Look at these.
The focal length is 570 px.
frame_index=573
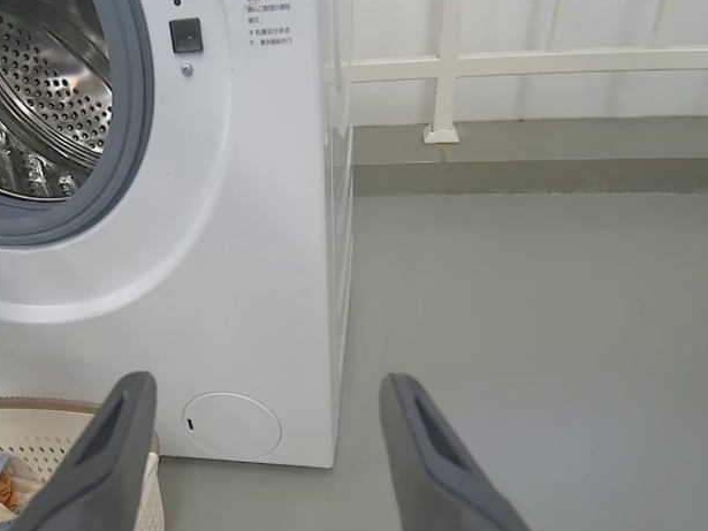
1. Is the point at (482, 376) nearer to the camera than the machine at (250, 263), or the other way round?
The machine at (250, 263).
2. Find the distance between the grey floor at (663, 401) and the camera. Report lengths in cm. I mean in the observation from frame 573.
Roughly 71.3 centimeters.
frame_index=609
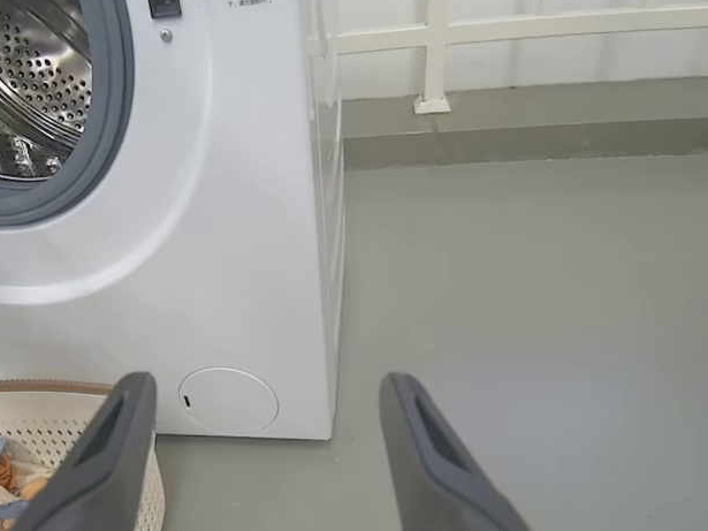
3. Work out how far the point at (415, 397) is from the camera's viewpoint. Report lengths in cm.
Roughly 9.3 centimeters.
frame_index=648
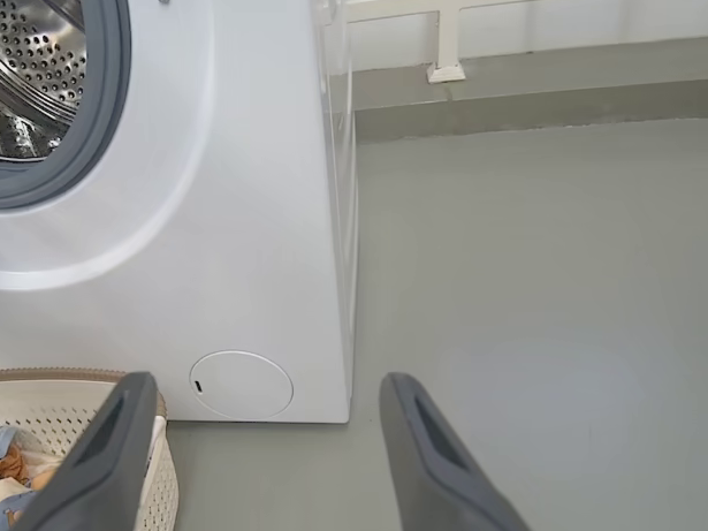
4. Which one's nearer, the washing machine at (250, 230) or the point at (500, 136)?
The washing machine at (250, 230).
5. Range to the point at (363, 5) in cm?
Roughly 110.5 centimeters.
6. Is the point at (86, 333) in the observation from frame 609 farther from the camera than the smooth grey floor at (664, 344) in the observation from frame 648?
Nope.
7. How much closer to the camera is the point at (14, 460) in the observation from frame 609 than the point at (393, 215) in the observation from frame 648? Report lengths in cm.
39.8 centimeters.
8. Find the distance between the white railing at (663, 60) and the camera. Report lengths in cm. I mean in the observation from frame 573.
Roughly 117.4 centimeters.
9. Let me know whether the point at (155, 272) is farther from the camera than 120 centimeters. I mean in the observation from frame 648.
Nope.
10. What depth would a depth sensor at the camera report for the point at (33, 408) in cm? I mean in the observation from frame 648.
Roughly 52.1 centimeters.
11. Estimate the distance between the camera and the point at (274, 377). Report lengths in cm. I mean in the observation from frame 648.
Roughly 53.4 centimeters.
